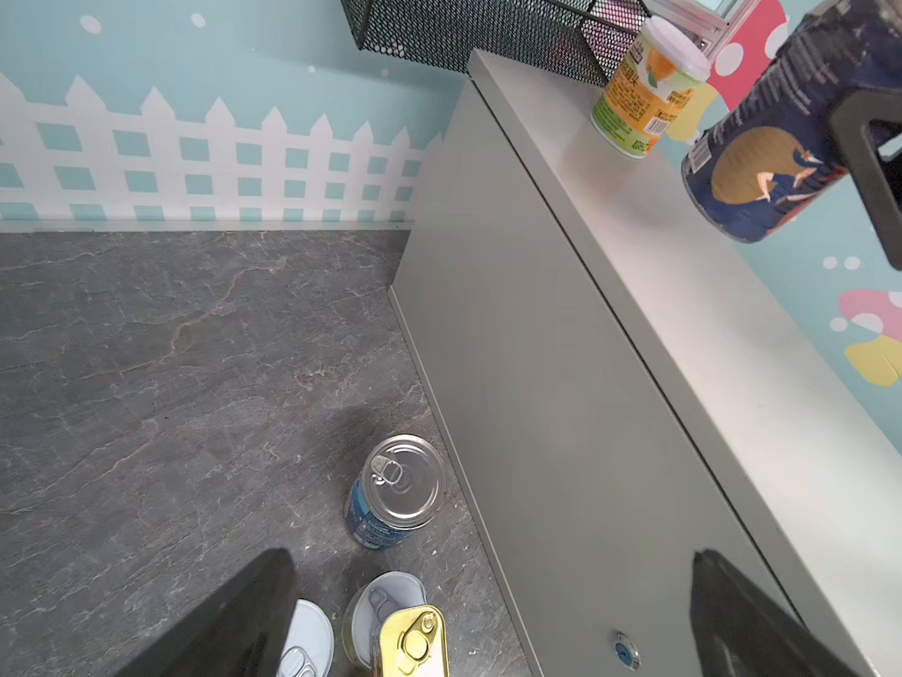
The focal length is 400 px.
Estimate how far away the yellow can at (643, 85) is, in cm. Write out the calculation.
Real size ≈ 7.3 cm
Opposite edges: (616, 69), (683, 110)
Size in the image = √((683 - 616)² + (110 - 69)²) = 79 px
Distance from the camera = focal length × real size / size in the image = 400 × 7.3 / 79 = 37.0 cm
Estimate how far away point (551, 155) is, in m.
0.333
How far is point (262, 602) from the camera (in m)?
0.084
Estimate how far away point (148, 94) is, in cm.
44.2
